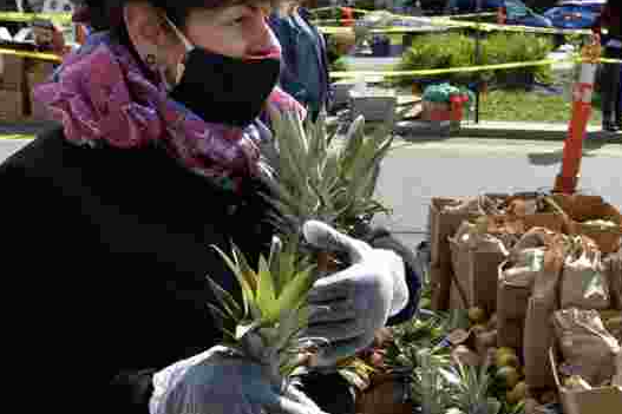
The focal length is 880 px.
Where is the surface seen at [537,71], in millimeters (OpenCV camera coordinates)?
(4155, -2483, 15975)

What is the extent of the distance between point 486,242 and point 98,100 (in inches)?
112

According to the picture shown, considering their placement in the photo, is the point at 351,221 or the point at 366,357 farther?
the point at 366,357

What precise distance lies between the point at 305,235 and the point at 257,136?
0.28 meters

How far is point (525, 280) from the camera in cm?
366

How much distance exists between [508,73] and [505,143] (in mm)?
4138

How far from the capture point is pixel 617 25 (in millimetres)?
12081

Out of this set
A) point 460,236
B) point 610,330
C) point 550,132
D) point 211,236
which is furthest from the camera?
point 550,132

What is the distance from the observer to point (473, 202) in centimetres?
479

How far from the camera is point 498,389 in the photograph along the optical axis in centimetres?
368

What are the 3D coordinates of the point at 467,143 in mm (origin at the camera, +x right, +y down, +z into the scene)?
(2157, -872, 11978)

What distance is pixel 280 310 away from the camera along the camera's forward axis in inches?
50.9

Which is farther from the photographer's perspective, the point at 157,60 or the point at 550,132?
the point at 550,132

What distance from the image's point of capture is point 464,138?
12.3 m

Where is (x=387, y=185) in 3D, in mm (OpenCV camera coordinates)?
(820, -224, 9321)

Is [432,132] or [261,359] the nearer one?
[261,359]

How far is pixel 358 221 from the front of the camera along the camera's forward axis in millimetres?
1731

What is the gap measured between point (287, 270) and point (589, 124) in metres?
12.2

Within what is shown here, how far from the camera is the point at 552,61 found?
12783 millimetres

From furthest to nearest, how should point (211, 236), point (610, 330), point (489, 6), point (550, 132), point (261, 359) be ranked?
point (489, 6) > point (550, 132) > point (610, 330) > point (211, 236) > point (261, 359)

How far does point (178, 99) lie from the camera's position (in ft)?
5.11

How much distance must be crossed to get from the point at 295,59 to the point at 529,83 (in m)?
11.4

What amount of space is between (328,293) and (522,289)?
2415 mm
